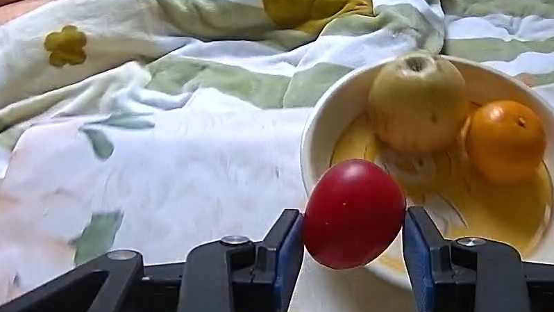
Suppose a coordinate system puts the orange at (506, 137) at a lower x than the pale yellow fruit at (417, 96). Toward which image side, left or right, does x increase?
left
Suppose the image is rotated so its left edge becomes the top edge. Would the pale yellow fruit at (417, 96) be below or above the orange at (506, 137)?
above
